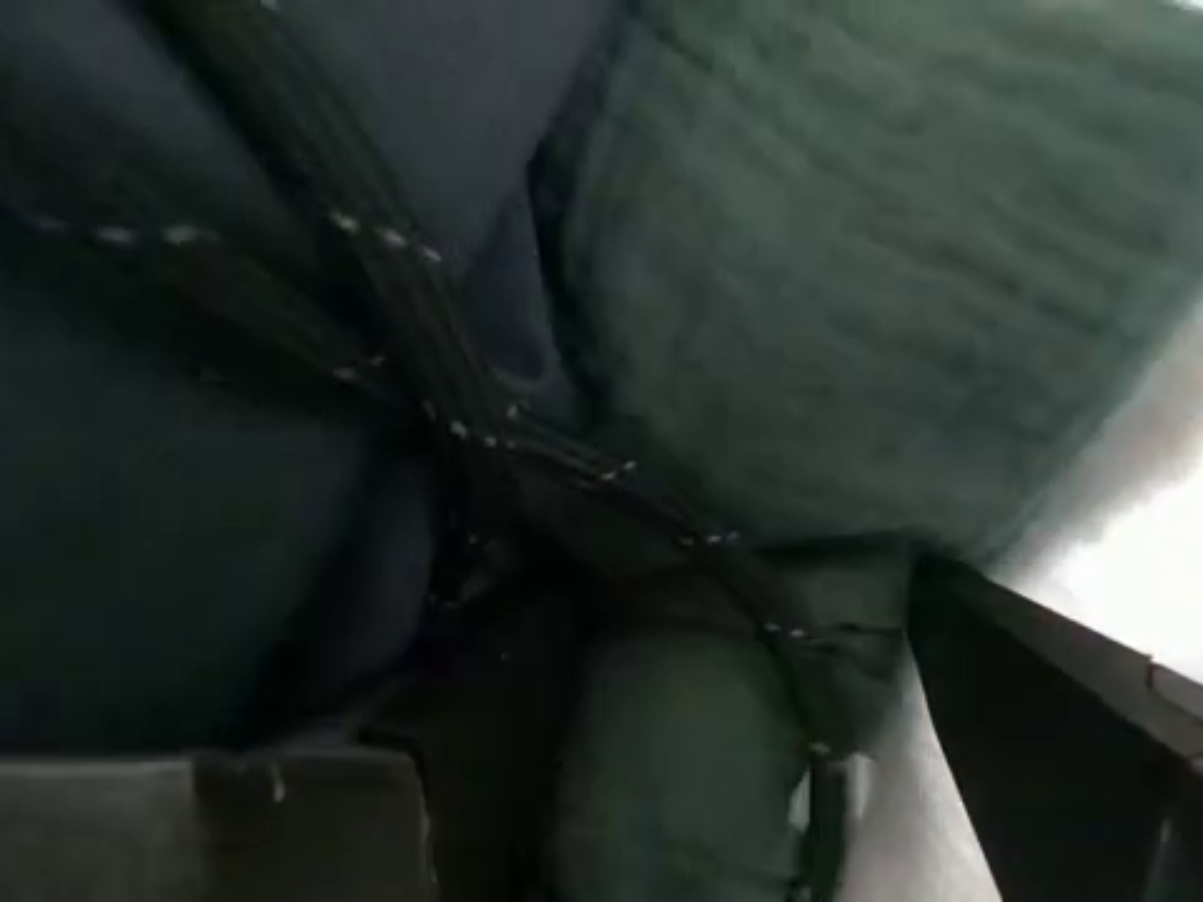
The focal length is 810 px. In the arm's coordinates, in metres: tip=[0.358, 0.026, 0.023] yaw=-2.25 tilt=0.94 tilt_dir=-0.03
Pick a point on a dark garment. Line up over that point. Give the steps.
Dark garment: at (141, 524)
Where the gripper would land: (743, 592)
Gap right in the image ≈ -0.008 m
Gap up in the image ≈ -0.003 m
Image right, in the arm's axes = (cos(yaw), sin(yaw)) = (cos(-2.25), sin(-2.25)) = (-0.628, -0.778)
Image up, in the arm's axes = (-sin(yaw), cos(yaw)) = (0.778, -0.628)
Move = gap right × image right + gap up × image up = -0.008 × (-0.628, -0.778) + (-0.003) × (0.778, -0.628) = (0.003, 0.008) m
New position = tip + move = (0.358, 0.026) + (0.003, 0.008) = (0.361, 0.034) m
Length of the move = √(0.003² + 0.008²) = 0.009 m
Lined up already (within 0.02 m)? 0.009 < 0.02, so yes
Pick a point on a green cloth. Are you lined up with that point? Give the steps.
Green cloth: at (916, 199)
Where the gripper would land: (743, 592)
Gap right in the image ≈ 0.038 m
Gap up in the image ≈ 0.033 m
Image right, in the arm's axes = (cos(yaw), sin(yaw)) = (cos(-2.25), sin(-2.25)) = (-0.628, -0.778)
Image up, in the arm's axes = (-sin(yaw), cos(yaw)) = (0.778, -0.628)
Move = gap right × image right + gap up × image up = 0.038 × (-0.628, -0.778) + 0.033 × (0.778, -0.628) = (0.002, -0.050) m
New position = tip + move = (0.358, 0.026) + (0.002, -0.050) = (0.360, -0.024) m
Length of the move = √(0.002² + (-0.050)²) = 0.050 m
Lined up (within 0.02 m)? 0.050 ≥ 0.02, so no
